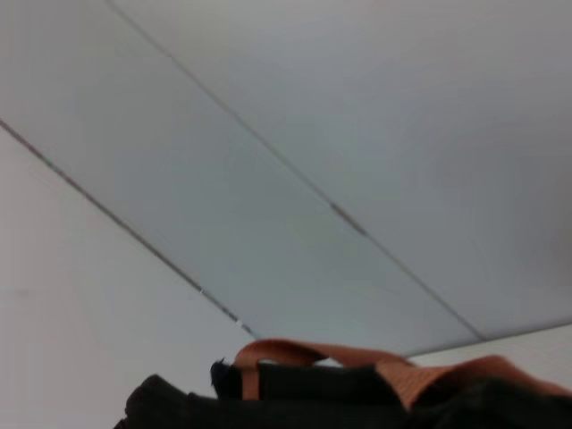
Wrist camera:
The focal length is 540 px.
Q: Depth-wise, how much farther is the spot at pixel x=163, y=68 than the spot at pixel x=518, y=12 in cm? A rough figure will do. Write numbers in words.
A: Twenty-three centimetres.
